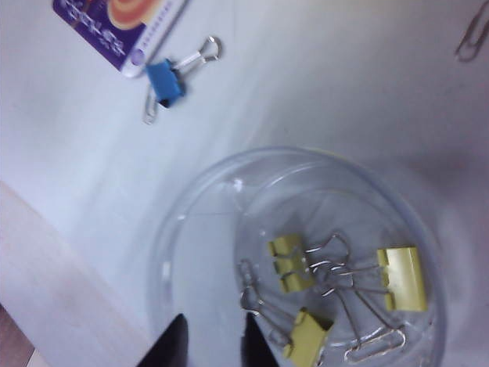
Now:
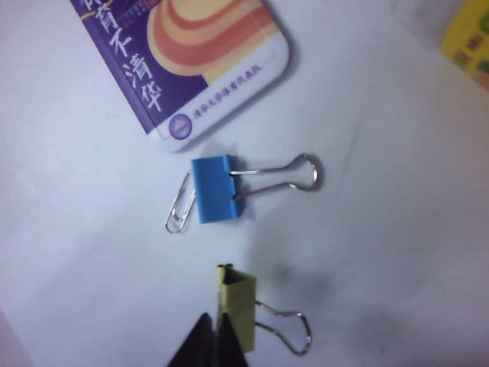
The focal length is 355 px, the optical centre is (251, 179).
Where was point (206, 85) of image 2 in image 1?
[145, 26]
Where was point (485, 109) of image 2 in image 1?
out of view
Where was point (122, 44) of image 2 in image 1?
[97, 28]
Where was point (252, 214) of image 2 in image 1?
[191, 91]
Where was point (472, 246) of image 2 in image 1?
[315, 40]
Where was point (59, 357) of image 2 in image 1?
[100, 246]
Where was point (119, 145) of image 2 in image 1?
[108, 90]
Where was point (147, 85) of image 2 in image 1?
[114, 43]
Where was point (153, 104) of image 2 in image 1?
[120, 52]
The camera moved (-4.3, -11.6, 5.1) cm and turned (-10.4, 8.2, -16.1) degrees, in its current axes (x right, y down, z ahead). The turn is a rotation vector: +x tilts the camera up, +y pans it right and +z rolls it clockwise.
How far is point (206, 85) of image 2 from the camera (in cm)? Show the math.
Same point in image 1: (145, 26)
Lens distortion: small
Corrected for the turn = (145, 26) rotated by (10.4, -8.2, 16.1) degrees = (137, -104)
Disparity in y = -104 - 85 = -189 px
Pixels from centre = -104 - 179 = -283 px
Depth = (focal length * move down - pixels from centre * move ahead) / disparity = (355 * (-11.6) - (-283) * 5.1) / (-189) = (-4118 - (-1443.3)) / (-189) = -2674.7 / (-189) = 14.2 cm
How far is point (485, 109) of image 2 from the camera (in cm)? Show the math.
Same point in image 1: out of view, so can't triangulate
Depth by eye: about 11.8 cm
